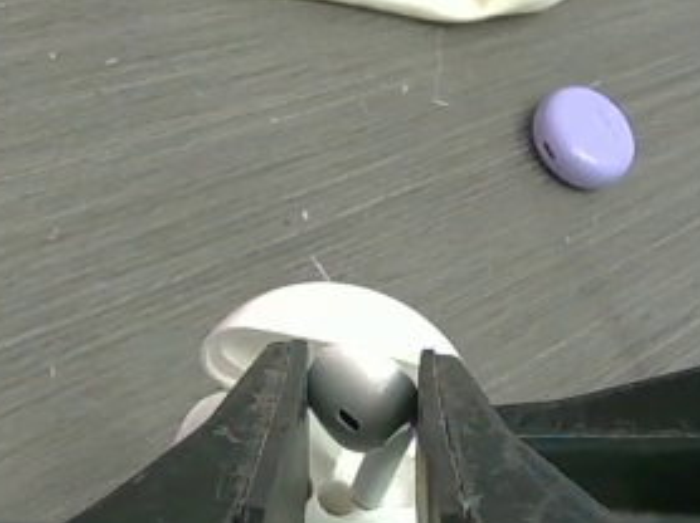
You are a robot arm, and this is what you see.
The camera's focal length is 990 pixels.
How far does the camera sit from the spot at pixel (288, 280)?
356mm
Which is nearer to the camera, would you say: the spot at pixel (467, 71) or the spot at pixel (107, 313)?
the spot at pixel (107, 313)
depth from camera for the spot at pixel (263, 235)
360mm
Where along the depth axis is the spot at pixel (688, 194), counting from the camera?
476mm
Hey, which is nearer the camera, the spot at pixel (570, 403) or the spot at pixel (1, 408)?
the spot at pixel (570, 403)
